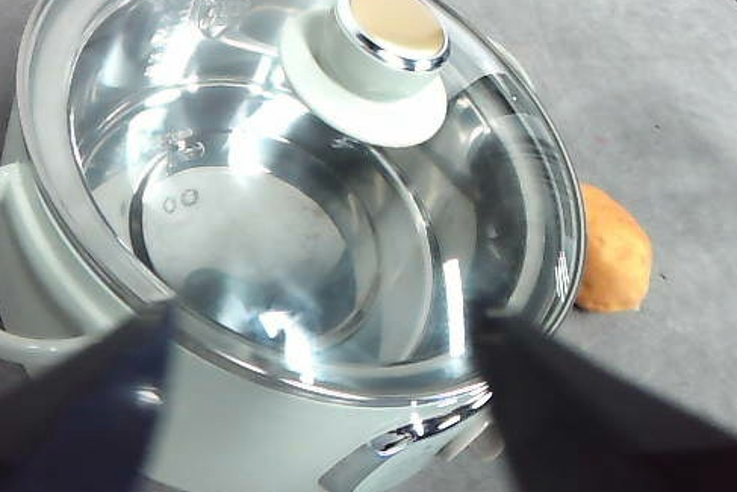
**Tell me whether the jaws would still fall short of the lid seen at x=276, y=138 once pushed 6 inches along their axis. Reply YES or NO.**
YES

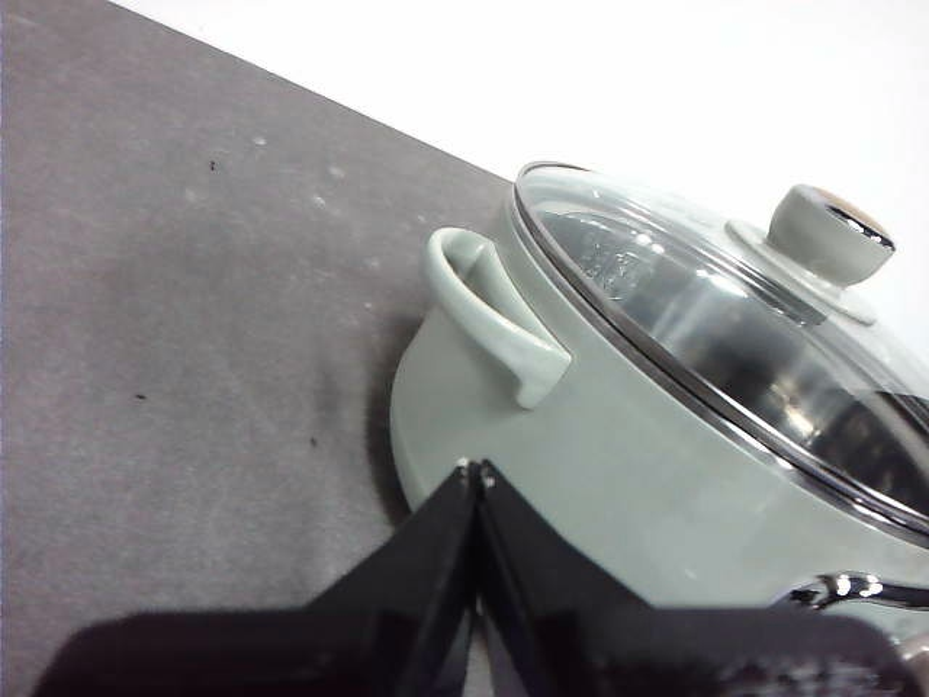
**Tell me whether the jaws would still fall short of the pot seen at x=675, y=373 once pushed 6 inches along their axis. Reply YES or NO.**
NO

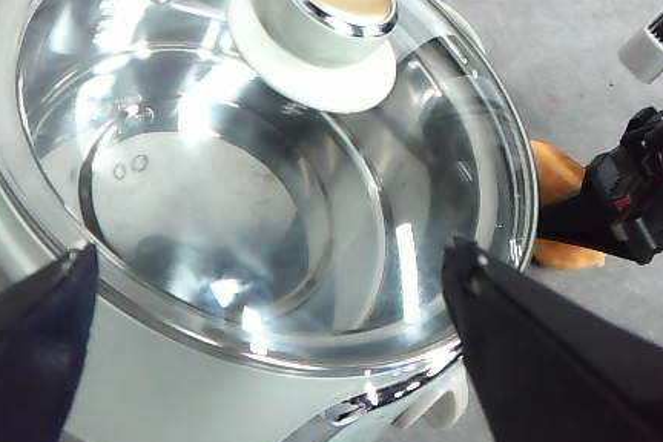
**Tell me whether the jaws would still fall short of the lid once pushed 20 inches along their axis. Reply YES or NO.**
NO

